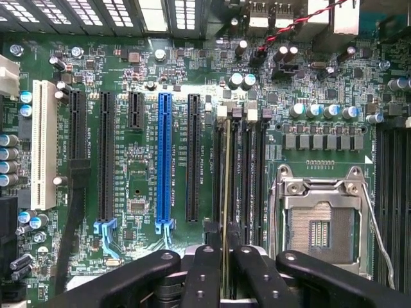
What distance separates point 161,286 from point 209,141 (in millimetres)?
112

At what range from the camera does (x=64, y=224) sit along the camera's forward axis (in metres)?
0.165

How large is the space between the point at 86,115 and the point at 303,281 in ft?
0.554

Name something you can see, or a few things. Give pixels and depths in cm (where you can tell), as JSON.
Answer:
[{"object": "open processor socket", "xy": [321, 224], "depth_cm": 18.9}, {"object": "ram", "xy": [227, 192]}]

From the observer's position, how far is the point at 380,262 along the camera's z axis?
19.0 cm

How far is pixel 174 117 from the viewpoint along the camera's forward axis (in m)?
0.185

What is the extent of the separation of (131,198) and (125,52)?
0.106 m

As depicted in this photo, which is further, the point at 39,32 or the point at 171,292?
the point at 39,32

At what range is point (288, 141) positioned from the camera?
18.5cm

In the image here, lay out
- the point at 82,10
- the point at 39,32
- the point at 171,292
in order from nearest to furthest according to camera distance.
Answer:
the point at 171,292
the point at 82,10
the point at 39,32

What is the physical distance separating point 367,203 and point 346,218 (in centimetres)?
1.9

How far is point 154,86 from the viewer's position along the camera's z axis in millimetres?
182

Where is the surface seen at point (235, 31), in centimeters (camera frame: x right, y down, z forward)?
(2.2, -9.2, 18.4)

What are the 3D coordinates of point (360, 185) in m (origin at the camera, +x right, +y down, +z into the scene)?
(0.117, 0.022, 0.188)

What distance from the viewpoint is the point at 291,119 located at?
190 millimetres

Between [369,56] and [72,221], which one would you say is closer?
[72,221]

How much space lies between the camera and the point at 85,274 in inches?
7.12

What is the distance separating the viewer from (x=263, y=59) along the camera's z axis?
17.8 centimetres
